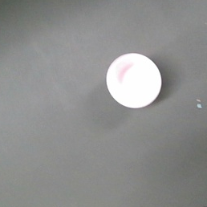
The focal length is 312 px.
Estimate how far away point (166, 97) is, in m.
0.529
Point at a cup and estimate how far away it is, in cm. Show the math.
Location: (133, 81)
Opposite edges: (115, 99), (153, 61)
Size in the image = √((153 - 115)² + (99 - 61)²) = 54 px
Physical size ≈ 7.7 cm
Depth = focal length × physical size / size in the image = 312 × 7.7 / 54 = 44.5 cm
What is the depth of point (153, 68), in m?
0.444
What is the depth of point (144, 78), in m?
0.473
